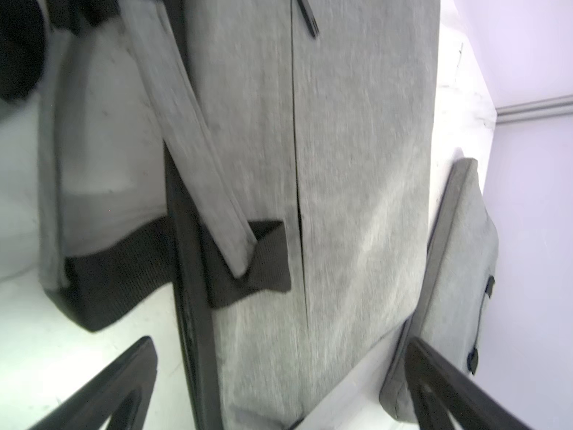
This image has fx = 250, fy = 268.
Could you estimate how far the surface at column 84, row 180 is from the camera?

approximately 0.118 m

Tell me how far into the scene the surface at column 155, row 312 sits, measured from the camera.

approximately 0.144 m

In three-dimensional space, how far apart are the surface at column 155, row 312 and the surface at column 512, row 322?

approximately 0.697 m

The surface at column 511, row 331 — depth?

approximately 0.526 m

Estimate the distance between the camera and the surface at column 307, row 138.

approximately 0.146 m

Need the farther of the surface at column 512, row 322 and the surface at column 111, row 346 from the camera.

the surface at column 512, row 322

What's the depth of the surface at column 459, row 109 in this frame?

approximately 0.430 m

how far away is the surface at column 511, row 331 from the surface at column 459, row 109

approximately 0.450 m

